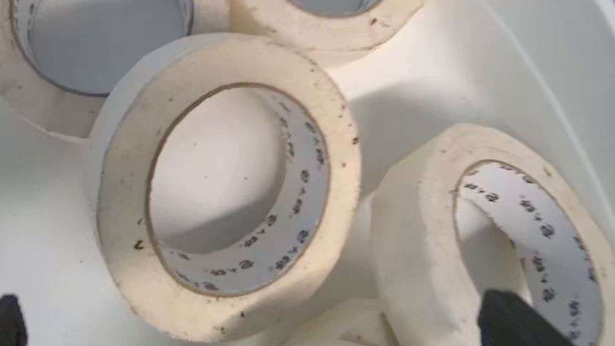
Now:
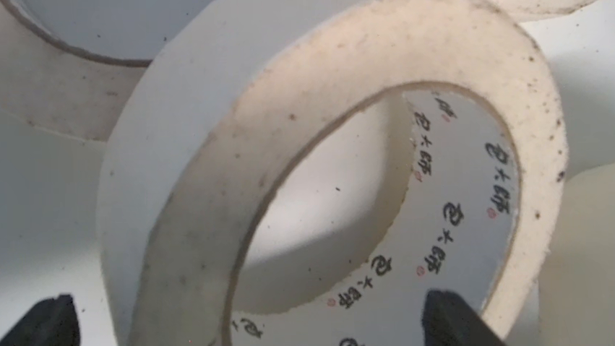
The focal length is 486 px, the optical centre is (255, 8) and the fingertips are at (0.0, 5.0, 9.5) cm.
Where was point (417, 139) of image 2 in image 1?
[285, 135]
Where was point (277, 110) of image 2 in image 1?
[162, 96]
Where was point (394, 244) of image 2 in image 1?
[279, 206]
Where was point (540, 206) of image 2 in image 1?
[344, 159]
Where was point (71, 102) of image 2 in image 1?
[69, 117]
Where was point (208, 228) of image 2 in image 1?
[132, 154]
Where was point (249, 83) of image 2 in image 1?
[146, 83]
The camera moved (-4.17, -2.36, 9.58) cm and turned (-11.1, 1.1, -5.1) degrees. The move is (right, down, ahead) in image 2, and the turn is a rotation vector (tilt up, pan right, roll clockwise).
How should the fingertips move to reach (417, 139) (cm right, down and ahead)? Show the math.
Same point in image 1: (285, 135)
Lens distortion: small
Corrected for the turn = (285, 135) rotated by (11.1, -1.1, 5.1) degrees = (268, 40)
Parallax in x = 268 - 417 = -149 px
Pixels from centre = 268 - 255 = 13 px
Depth = (focal length * move right - pixels from centre * move ahead) / parallax = (486 * (-4.17) - 13 * 9.58) / (-149) = (-2026.62 - 124.54) / (-149) = -2151.16 / (-149) = 14.4 cm
Right of the camera ≈ 4.8 cm
Down from the camera ≈ 3.6 cm
Offset = (right, down, depth) - fingertips = (4.8, 3.6, 14.4) - (0.0, 5.0, 9.5) = (4.8, -1.4, 4.9) cm
Between the fingers? no
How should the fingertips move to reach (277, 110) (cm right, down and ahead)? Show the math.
Same point in image 1: (162, 96)
Lens distortion: small
Corrected for the turn = (162, 96) rotated by (11.1, -1.1, 5.1) degrees = (150, -8)
Parallax in x = 150 - 277 = -127 px
Pixels from centre = 150 - 255 = -105 px
Depth = (focal length * move right - pixels from centre * move ahead) / parallax = (486 * (-4.17) - (-105) * 9.58) / (-127) = (-2026.62 - (-1005.9)) / (-127) = -1020.72 / (-127) = 8.0 cm
Right of the camera = (x - centre x) * depth / focal length = (277 - 255) * 8.0 / 486 = 0.4 cm
Down from the camera = (y - centre y) * depth / focal length = (110 - 8) * 8.0 / 486 = 1.7 cm
Offset = (right, down, depth) - fingertips = (0.4, 1.7, 8.0) - (0.0, 5.0, 9.5) = (0.4, -3.3, -1.5) cm
Between the fingers? no
